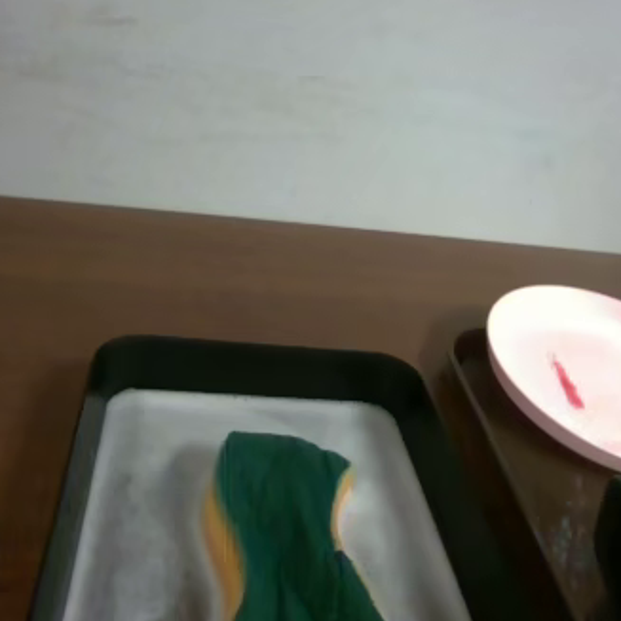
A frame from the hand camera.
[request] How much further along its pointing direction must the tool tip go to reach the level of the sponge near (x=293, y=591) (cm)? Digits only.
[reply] 9.7
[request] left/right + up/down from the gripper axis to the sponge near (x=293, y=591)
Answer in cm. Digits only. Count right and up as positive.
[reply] (-0.1, -14.0)
